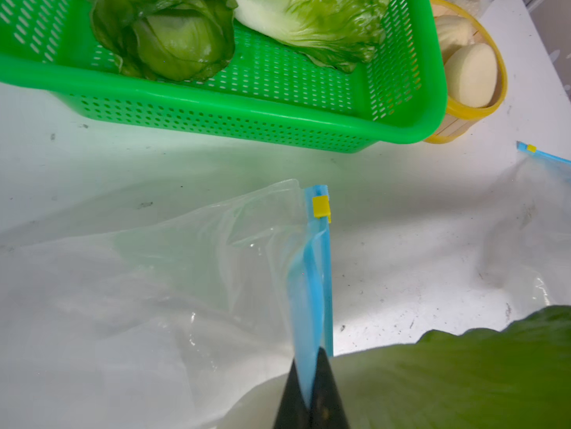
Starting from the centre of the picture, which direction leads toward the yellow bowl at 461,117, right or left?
right
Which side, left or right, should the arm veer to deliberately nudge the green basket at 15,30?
left
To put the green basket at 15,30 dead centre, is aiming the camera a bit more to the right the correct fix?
no
